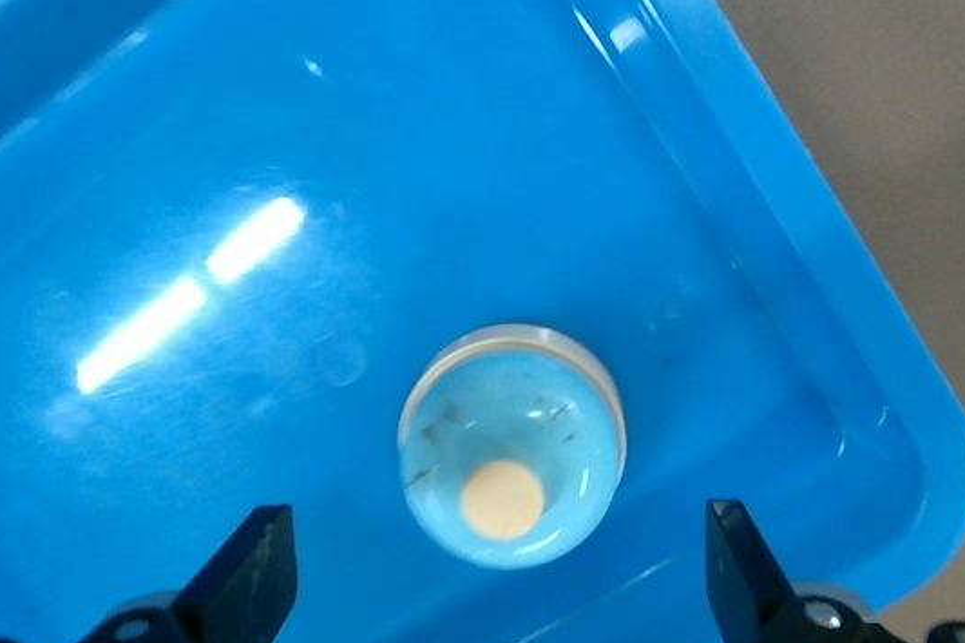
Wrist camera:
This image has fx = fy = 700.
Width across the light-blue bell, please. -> 6.1 centimeters
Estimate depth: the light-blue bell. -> 17.4 centimeters
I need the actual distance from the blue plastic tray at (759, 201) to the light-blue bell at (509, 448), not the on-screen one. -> 8.6 centimeters
